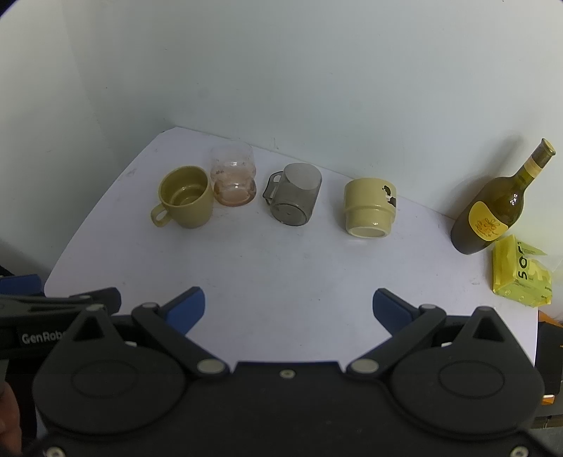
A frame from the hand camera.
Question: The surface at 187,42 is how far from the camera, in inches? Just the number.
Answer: 14

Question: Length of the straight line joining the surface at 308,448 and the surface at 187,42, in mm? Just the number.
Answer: 532

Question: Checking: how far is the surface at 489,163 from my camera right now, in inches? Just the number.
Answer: 14

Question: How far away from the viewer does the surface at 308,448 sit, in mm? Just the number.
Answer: 34

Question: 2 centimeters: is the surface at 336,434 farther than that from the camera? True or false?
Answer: true

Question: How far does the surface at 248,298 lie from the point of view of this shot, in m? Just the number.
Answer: 0.38

